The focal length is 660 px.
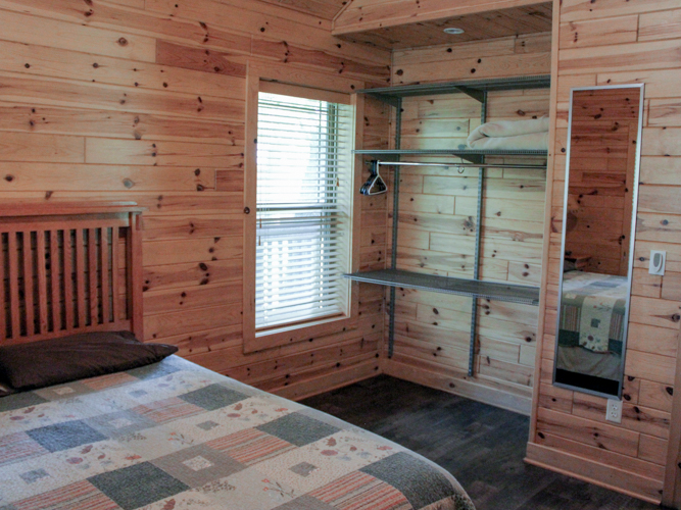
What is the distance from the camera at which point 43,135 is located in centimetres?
290

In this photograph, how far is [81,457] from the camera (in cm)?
191

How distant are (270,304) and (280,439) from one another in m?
2.00

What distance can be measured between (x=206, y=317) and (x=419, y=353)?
1.67m

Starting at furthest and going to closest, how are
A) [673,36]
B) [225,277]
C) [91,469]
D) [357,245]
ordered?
[357,245]
[225,277]
[673,36]
[91,469]

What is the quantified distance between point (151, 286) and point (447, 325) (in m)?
2.04

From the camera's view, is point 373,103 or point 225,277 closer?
point 225,277

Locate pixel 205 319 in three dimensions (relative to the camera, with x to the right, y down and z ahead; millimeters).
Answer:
(-743, 358, 3630)

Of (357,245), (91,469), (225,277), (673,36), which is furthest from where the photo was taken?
(357,245)

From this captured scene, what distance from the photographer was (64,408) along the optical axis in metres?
2.29

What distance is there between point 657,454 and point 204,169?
2639 mm

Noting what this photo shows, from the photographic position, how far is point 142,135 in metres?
3.25

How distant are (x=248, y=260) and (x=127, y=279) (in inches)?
30.2

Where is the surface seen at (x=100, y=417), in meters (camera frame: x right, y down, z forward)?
(-0.81, 0.55, 2.22)

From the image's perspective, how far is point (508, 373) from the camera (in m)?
4.15

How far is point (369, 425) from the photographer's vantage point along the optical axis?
12.4 ft

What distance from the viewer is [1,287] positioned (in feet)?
8.95

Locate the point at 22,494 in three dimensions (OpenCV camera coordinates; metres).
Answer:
(-0.81, 0.61, 1.69)

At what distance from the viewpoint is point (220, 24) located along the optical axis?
3542mm

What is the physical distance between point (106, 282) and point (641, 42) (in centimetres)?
267

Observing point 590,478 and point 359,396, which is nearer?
point 590,478

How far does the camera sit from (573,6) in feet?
10.1
